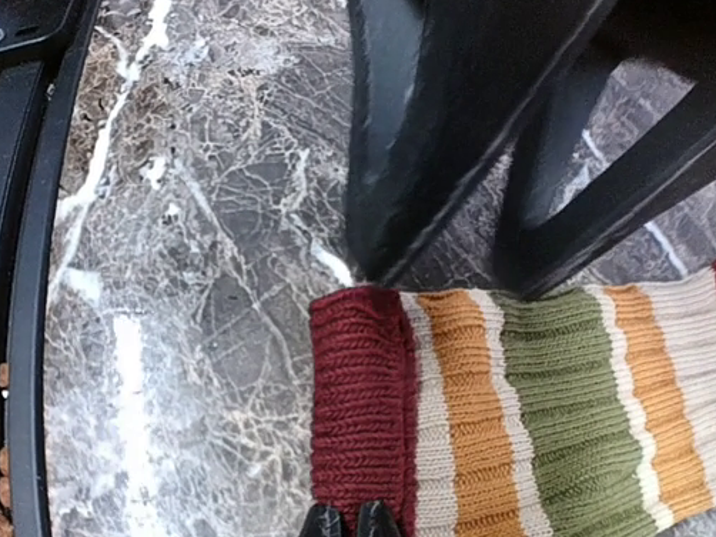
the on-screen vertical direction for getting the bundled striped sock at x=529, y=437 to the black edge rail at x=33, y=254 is up
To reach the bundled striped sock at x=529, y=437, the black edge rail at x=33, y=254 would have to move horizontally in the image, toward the right.
